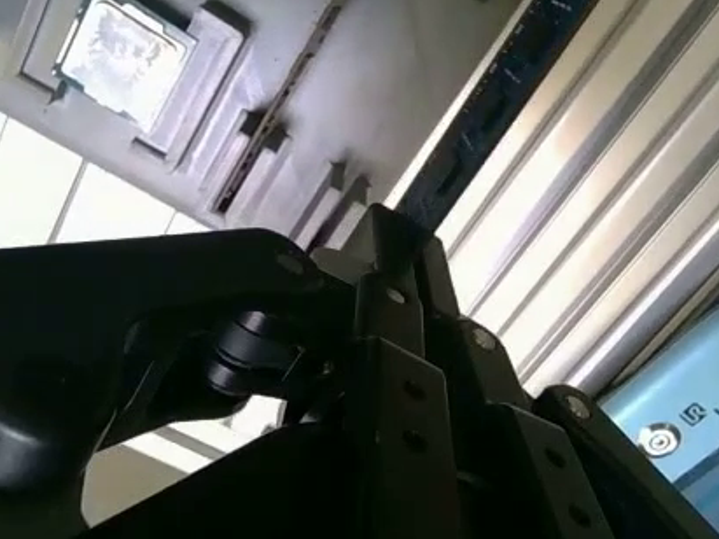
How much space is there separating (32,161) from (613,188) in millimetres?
225

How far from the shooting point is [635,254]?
0.915 feet

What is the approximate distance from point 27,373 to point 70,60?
19.1cm

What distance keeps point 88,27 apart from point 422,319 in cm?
16.7

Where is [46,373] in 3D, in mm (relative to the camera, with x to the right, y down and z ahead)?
(-33, 11, 73)

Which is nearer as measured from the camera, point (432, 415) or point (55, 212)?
point (432, 415)

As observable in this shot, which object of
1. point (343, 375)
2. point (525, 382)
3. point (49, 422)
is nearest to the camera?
point (49, 422)

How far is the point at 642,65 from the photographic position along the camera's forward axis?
0.807 ft

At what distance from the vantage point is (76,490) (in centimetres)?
7.3

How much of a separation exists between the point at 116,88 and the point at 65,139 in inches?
1.39

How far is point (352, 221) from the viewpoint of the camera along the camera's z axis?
0.252 m

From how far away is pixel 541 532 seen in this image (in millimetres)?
77

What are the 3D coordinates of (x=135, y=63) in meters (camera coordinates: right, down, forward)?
(-0.075, -0.069, 0.232)

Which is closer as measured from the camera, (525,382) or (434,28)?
(434,28)

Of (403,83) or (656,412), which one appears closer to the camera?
(403,83)

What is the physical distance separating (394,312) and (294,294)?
1.7cm

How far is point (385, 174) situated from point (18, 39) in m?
0.133

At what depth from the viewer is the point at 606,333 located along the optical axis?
0.970ft

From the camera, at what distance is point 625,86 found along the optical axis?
250 mm

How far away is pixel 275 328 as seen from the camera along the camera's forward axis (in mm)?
105

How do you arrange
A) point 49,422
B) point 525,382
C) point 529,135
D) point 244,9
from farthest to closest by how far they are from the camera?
1. point 525,382
2. point 529,135
3. point 244,9
4. point 49,422

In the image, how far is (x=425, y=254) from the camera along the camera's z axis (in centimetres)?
14.4

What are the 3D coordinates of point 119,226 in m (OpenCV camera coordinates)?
(-0.096, -0.017, 0.279)
